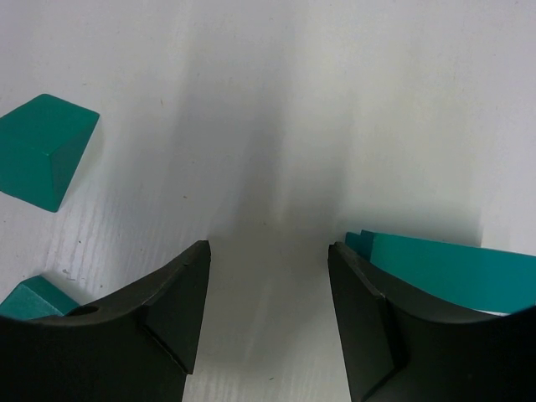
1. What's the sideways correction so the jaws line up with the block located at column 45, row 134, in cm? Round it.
9cm to the left
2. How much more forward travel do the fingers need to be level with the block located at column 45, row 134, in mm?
25mm
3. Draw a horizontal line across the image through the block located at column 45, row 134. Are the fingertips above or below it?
below
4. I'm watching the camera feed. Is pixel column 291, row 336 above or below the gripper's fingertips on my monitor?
below
